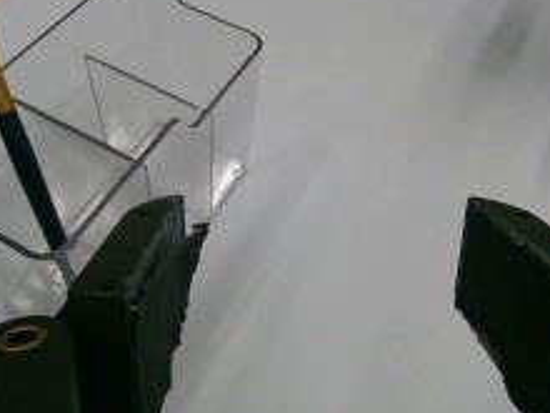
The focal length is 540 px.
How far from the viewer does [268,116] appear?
31.6 centimetres

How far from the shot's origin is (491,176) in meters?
0.311

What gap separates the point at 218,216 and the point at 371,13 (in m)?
0.196

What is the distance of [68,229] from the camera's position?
0.793 ft

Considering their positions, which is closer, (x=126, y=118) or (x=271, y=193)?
(x=126, y=118)

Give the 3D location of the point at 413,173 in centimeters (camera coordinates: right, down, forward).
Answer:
(7.8, -1.8, 30.6)

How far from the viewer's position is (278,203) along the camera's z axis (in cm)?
28.5

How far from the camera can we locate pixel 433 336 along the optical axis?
0.837 feet

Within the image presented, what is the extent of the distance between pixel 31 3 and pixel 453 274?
1.004ft

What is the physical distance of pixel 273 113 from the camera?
31.7 cm

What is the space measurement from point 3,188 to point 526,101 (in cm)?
30.6

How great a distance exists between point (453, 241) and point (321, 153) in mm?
86

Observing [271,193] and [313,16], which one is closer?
[271,193]

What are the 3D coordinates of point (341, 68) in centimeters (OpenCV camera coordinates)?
(4.2, -8.7, 34.4)

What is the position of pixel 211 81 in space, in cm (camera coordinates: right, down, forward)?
(-3.0, -5.9, 25.5)

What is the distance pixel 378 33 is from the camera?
0.366 metres

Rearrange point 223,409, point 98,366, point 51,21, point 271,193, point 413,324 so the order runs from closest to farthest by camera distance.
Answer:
point 98,366
point 223,409
point 413,324
point 271,193
point 51,21

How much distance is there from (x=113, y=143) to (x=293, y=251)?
10.1cm

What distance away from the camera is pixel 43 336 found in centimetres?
6.7

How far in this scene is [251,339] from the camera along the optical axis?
0.245m

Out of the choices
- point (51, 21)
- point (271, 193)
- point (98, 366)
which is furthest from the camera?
point (51, 21)

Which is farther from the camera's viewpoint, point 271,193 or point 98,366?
point 271,193

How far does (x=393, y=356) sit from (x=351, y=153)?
11.6 cm
